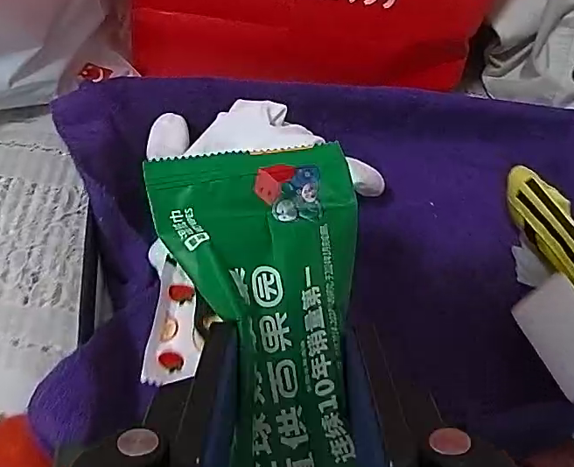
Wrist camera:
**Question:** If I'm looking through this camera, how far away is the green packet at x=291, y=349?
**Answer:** About 11.8 centimeters.

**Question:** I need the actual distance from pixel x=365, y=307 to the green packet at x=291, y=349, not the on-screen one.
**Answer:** ~14.9 centimeters

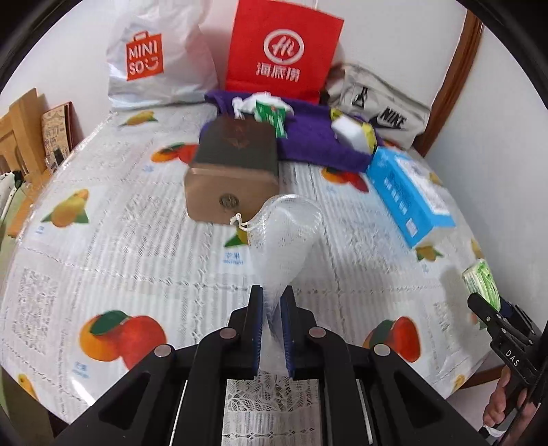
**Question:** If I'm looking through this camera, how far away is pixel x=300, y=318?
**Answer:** About 8.6 centimeters.

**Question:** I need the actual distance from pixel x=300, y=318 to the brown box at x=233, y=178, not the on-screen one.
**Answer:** ~11.8 centimeters

